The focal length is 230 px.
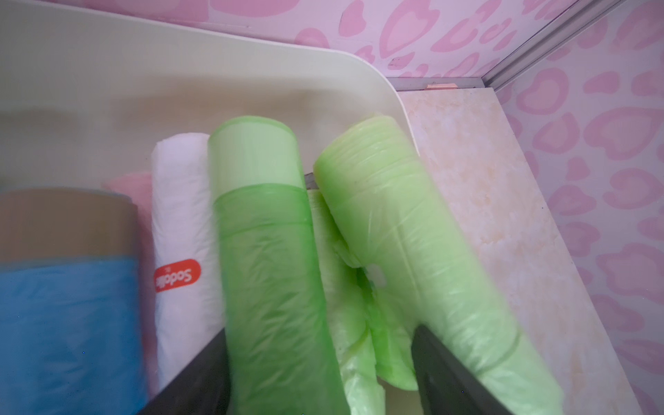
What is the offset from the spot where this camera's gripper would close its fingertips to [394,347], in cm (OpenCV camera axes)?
(3.4, 1.4, 1.8)

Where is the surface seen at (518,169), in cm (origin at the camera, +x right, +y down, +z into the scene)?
(32.2, -5.8, 38.5)

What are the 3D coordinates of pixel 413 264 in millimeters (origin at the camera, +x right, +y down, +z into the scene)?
(35, 21, 91)

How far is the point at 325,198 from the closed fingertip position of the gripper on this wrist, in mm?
58

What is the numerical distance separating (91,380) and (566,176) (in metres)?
0.62

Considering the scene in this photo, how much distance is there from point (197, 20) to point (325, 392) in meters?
0.24

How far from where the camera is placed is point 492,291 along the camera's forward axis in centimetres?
9.2

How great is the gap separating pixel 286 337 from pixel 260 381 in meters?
0.01

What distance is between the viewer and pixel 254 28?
0.667ft

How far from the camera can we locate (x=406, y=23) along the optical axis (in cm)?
25.9

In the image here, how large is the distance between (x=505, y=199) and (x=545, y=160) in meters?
0.17

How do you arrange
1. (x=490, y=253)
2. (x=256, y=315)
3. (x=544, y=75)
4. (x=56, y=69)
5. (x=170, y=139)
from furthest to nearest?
(x=544, y=75) > (x=490, y=253) > (x=56, y=69) > (x=170, y=139) > (x=256, y=315)

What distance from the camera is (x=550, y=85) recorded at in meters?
0.40

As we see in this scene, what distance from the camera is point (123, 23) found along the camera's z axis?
121 mm

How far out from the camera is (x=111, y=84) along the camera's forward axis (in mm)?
147

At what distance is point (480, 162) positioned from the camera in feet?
1.14

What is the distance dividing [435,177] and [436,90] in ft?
0.53

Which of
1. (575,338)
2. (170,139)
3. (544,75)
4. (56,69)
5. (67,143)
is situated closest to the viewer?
(170,139)

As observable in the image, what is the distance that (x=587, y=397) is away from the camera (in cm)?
31.0

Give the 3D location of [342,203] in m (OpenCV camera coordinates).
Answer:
(0.008, -0.001, 0.105)

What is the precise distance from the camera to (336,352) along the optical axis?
109 mm

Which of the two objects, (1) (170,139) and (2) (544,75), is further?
(2) (544,75)

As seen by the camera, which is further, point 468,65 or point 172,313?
point 468,65

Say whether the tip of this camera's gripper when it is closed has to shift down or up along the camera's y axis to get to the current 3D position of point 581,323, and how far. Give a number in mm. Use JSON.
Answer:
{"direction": "down", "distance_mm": 114}

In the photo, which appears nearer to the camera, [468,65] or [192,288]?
[192,288]

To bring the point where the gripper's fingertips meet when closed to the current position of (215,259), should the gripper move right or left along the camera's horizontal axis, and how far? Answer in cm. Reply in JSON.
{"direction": "left", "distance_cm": 4.8}

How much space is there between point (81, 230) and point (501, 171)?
18.47 inches
